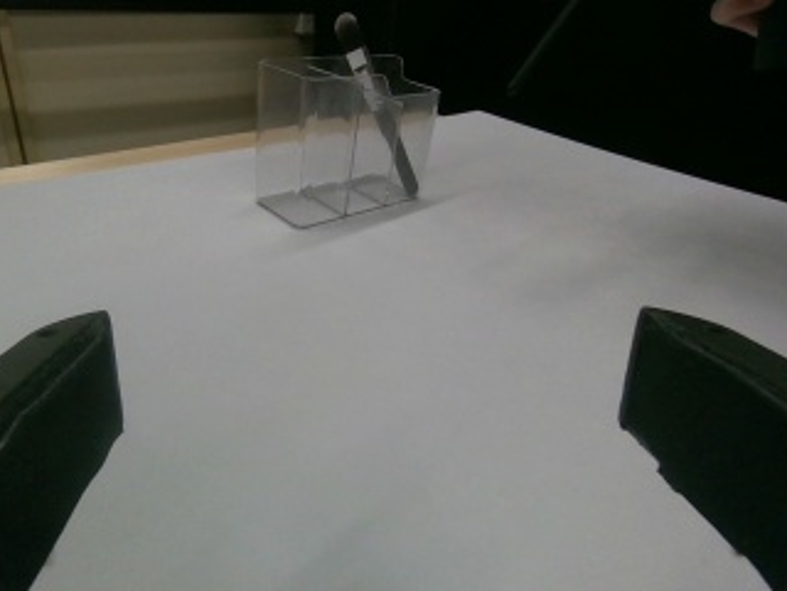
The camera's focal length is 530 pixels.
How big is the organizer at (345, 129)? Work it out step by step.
Actual span ≈ 13.1 cm
Edge pixels: (257, 141), (429, 141)
Span in the image = 429 - 257 = 172 px
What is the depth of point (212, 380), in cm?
23.6
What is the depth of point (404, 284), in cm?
31.9
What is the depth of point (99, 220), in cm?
35.3
